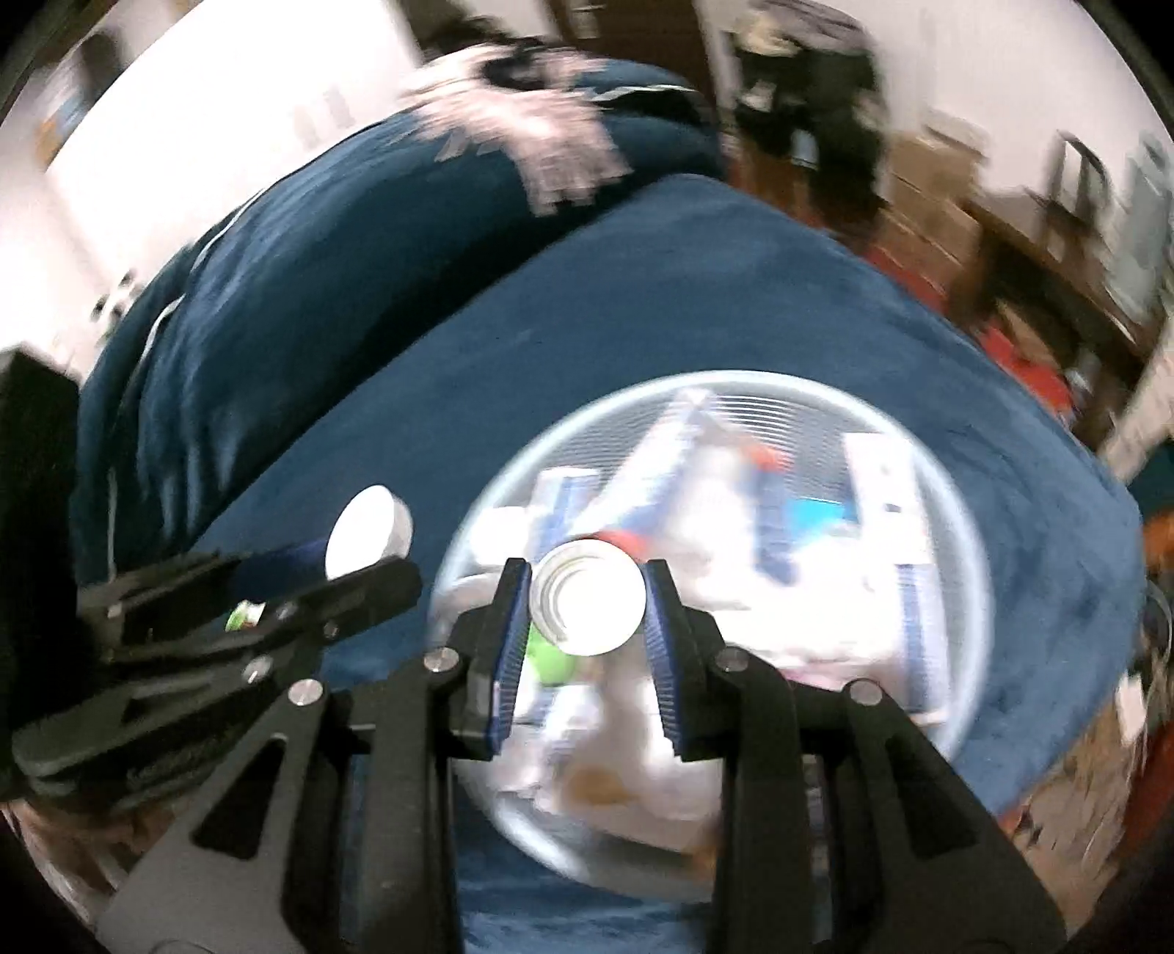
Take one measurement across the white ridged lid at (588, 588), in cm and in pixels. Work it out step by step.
True size ~ 3.2 cm
Endpoints: (588, 539), (588, 657)
Size in pixels = 657 - 539 = 118 px
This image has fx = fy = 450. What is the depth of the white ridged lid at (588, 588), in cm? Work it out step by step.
Depth = focal length * true size / size in pixels = 450 * 3.2 / 118 = 12.2 cm
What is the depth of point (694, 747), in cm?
6.2
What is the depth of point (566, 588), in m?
0.118
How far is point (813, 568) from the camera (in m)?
0.145
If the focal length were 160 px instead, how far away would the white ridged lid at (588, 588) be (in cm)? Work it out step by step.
Depth = focal length * true size / size in pixels = 160 * 3.2 / 118 = 4.3 cm
